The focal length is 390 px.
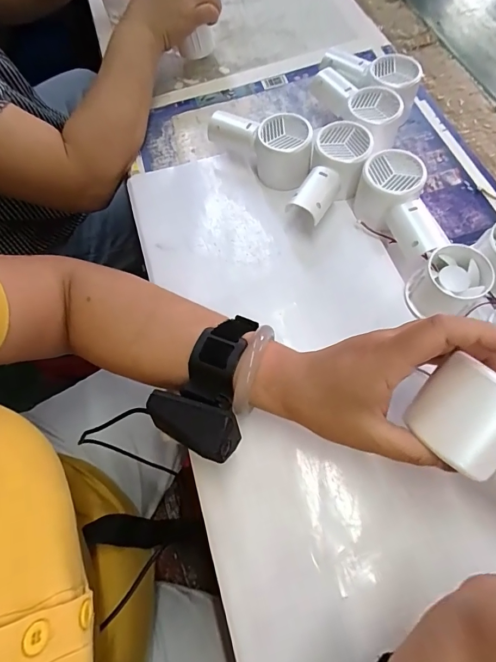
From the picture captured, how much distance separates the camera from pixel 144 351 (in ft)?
0.981

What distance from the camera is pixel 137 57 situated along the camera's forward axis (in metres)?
0.404

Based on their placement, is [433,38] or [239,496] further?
[433,38]

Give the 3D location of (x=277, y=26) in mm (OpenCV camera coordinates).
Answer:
(41, -426, 511)

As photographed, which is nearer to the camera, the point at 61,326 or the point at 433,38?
the point at 61,326

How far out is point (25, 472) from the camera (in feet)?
0.762

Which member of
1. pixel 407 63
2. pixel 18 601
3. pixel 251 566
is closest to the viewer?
pixel 18 601

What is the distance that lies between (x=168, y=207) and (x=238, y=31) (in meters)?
0.338

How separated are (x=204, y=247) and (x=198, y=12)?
278 mm

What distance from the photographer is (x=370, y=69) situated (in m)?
0.408

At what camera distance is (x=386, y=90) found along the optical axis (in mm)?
392

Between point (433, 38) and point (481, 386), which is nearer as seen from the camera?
point (481, 386)

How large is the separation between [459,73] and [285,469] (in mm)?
514

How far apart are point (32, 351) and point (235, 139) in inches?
11.45

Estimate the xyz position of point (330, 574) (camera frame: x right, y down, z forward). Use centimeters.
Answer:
(5.9, 17.0, 29.0)

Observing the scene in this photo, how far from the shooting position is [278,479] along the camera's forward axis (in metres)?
0.310

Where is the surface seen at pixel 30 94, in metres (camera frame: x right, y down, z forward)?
(-0.297, -0.323, 0.504)

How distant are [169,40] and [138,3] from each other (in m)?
0.047

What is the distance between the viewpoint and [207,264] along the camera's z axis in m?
0.388

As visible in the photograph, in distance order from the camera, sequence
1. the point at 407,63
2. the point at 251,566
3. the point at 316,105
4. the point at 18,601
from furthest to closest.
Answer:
the point at 316,105, the point at 407,63, the point at 251,566, the point at 18,601

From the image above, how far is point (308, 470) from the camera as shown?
31.1cm

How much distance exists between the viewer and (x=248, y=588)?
289mm

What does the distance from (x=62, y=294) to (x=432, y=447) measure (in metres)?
0.284
